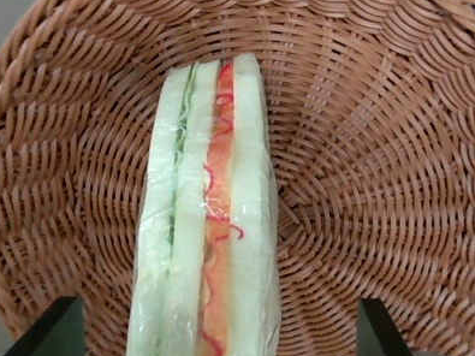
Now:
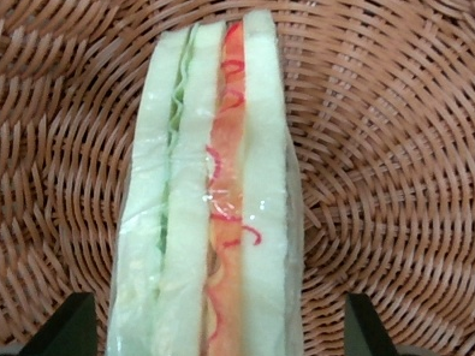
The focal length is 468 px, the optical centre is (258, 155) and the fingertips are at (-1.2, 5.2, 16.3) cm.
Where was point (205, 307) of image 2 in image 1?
[201, 283]
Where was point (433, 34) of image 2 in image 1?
[388, 68]
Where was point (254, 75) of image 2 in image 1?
[240, 107]
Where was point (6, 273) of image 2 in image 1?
[46, 260]
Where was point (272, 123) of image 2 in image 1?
[254, 146]
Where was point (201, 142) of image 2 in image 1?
[199, 161]
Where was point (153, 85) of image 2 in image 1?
[163, 114]
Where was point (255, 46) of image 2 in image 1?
[242, 84]
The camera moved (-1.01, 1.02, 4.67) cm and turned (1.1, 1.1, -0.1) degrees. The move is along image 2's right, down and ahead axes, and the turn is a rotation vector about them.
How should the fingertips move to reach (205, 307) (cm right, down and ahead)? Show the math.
Same point in image 1: (201, 283)
Lens distortion: small
Without the rotation = (201, 283) rotated by (-1.1, -1.1, 0.1) degrees = (191, 293)
Shift in x = 191 - 205 = -14 px
Pixels from centre = 191 - 258 = -67 px
Depth = (focal length × move right - pixels from centre × move ahead) / shift = (468 × (-1.01) - (-67) × 4.67) / (-14) = (-472.68 - (-312.89)) / (-14) = -159.79 / (-14) = 11.4 cm
Right of the camera = (x - centre x) × depth / focal length = (205 - 258) × 11.4 / 468 = -1.3 cm
Down from the camera = (y - centre y) × depth / focal length = (307 - 155) × 11.4 / 468 = 3.7 cm
Offset = (right, down, depth) - fingertips = (-1.3, 3.7, 11.4) - (-1.2, 5.2, 16.3) = (-0.1, -1.5, -4.9) cm
Between the fingers? no
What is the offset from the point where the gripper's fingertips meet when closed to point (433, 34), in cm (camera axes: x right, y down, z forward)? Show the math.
Same point in image 1: (388, 68)
Lens distortion: small
Without the rotation = (388, 68) rotated by (-1.1, -1.1, 0.1) degrees = (378, 78)
Shift in x = 378 - 433 = -55 px
Pixels from centre = 378 - 258 = 120 px
Depth = (focal length × move right - pixels from centre × move ahead) / shift = (468 × (-1.01) - 120 × 4.67) / (-55) = (-472.68 - 560.4) / (-55) = -1033.08 / (-55) = 18.8 cm
Right of the camera = (x - centre x) × depth / focal length = (433 - 258) × 18.8 / 468 = 7.0 cm
Down from the camera = (y - centre y) × depth / focal length = (34 - 155) × 18.8 / 468 = -4.9 cm
Offset = (right, down, depth) - fingertips = (7.0, -4.9, 18.8) - (-1.2, 5.2, 16.3) = (8.2, -10.1, 2.5) cm
Between the fingers? no
